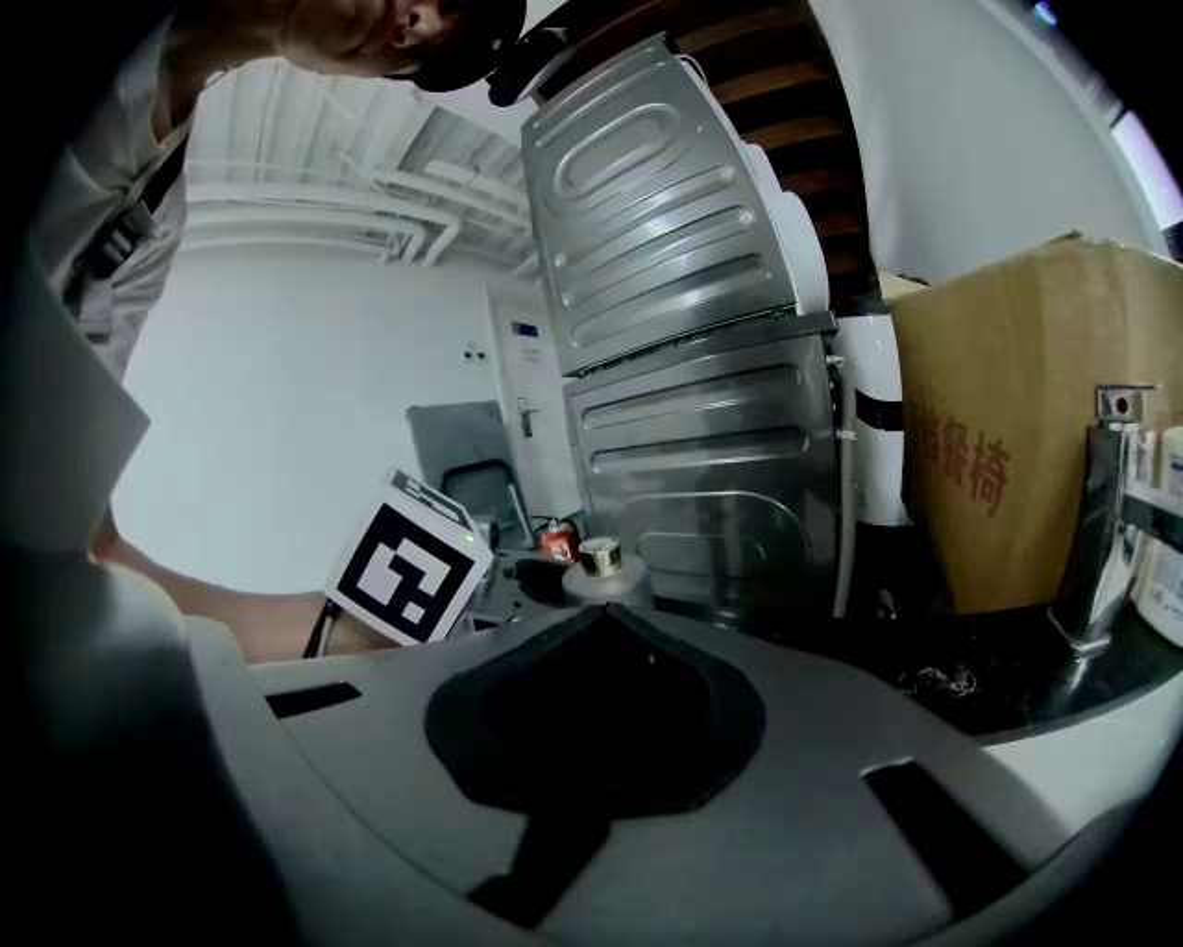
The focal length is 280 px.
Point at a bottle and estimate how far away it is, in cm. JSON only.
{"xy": [605, 578], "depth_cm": 18.8}
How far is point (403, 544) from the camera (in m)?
0.11
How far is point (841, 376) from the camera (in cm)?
35.7
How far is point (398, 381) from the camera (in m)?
1.46
